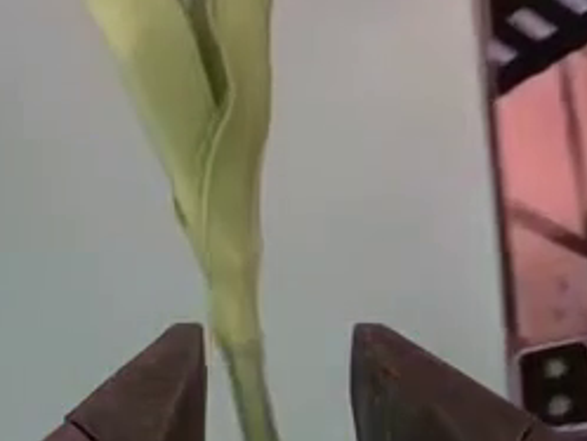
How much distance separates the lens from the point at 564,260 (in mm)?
2075

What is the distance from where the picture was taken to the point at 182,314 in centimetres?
28.9

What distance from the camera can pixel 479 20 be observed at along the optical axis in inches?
20.43

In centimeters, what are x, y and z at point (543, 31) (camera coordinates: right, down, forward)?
(22.8, -17.4, 73.2)

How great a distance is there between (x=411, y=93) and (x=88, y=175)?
21.6 centimetres

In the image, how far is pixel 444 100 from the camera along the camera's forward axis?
0.456 metres

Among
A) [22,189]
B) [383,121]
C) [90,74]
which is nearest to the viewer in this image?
[22,189]

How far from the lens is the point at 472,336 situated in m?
0.392

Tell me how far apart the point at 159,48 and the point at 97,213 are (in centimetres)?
19.6

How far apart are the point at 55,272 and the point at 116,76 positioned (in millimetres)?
92

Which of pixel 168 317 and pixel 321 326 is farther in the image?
pixel 321 326

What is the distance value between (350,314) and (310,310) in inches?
0.93

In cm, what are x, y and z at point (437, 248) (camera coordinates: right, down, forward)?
(7.2, 1.5, 40.1)

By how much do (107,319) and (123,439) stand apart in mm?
208

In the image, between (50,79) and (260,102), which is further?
(50,79)

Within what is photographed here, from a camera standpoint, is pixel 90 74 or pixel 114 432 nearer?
pixel 114 432

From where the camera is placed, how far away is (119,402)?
0.249 feet

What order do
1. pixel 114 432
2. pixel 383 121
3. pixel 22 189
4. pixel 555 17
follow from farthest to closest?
1. pixel 555 17
2. pixel 383 121
3. pixel 22 189
4. pixel 114 432

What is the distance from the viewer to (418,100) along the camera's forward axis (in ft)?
1.441

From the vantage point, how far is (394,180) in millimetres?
399

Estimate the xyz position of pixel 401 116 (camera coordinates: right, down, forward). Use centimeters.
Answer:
(5.7, -5.6, 42.4)

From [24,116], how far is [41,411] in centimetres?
10.9

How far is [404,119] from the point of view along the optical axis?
42.4 cm
